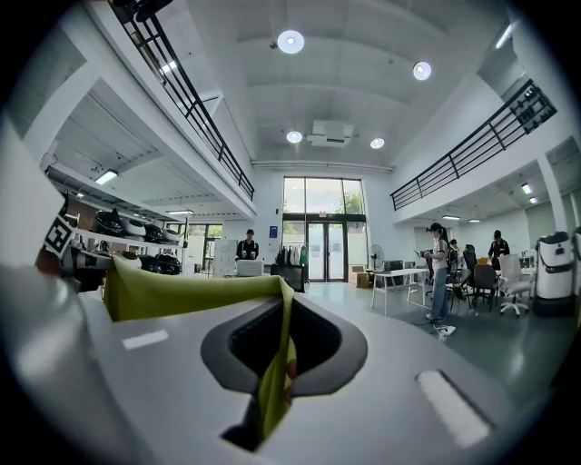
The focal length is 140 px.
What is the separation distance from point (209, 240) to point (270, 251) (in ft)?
8.72

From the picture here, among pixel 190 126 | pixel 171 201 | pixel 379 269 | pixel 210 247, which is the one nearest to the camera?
pixel 190 126

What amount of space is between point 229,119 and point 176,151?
2661 mm

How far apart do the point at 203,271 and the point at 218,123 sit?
16.896ft

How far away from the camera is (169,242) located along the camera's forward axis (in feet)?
5.07

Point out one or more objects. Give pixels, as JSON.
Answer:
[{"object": "cloth", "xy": [273, 382]}]

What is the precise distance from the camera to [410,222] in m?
4.81

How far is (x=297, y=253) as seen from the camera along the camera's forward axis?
4747 millimetres

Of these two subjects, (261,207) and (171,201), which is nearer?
(171,201)

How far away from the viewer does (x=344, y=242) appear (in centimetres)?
511.2

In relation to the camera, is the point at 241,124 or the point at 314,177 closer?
the point at 241,124

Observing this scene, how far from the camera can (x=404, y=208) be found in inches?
170.65

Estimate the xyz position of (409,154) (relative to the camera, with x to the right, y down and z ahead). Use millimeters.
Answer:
(4463, -2731, 3865)

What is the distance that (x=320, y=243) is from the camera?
5.12 meters

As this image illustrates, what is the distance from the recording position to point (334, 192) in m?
5.50

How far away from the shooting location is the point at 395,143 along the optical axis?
4280mm

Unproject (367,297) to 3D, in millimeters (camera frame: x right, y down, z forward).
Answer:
(1944, 1800, 3047)

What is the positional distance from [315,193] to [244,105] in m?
4.03
